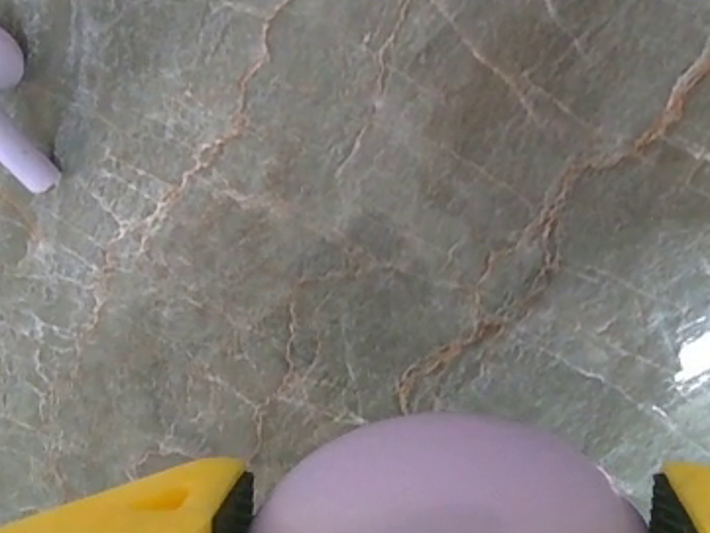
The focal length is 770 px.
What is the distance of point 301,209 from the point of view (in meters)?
0.134

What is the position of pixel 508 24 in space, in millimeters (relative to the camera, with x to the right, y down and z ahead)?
(22, -34, 106)

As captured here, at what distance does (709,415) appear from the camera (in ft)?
0.412

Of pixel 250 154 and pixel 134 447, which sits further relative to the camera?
pixel 134 447

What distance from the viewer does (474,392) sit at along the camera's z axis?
14.1 cm

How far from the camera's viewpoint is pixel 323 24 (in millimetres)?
116

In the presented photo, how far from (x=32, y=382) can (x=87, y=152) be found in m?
0.064

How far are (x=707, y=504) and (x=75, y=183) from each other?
121 millimetres

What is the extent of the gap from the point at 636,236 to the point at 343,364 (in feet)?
0.200

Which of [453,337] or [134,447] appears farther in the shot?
[134,447]

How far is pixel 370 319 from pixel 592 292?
0.133 ft

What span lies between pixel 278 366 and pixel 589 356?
0.198 ft

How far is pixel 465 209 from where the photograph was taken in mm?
123

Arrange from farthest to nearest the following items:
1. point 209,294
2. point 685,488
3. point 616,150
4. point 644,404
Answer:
1. point 209,294
2. point 644,404
3. point 616,150
4. point 685,488

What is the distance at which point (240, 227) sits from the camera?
14.1 centimetres

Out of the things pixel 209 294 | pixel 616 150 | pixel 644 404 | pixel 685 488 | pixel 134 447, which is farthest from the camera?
pixel 134 447

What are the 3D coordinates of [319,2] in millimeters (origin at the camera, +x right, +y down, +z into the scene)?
(-5, -40, 114)

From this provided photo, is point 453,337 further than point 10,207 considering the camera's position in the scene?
No

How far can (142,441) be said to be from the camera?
0.180 meters

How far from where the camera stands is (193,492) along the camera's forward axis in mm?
85

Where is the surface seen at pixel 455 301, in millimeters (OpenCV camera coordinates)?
(17, 6, 132)

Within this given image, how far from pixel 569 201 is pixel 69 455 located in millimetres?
135

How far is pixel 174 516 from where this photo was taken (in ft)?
0.261
